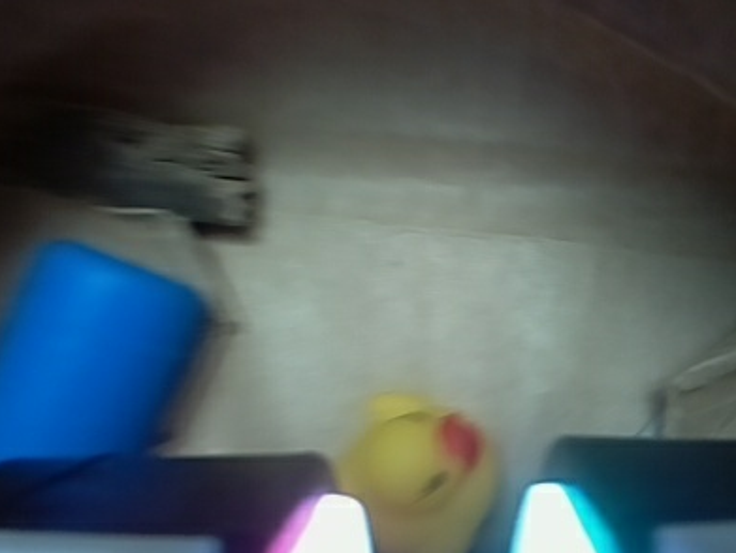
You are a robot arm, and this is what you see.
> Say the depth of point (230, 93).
The depth is 14.0 centimeters.
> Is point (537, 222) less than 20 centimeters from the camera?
Yes
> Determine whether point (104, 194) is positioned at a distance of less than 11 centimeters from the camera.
No
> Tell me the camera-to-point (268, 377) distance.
13.9 centimeters or so.
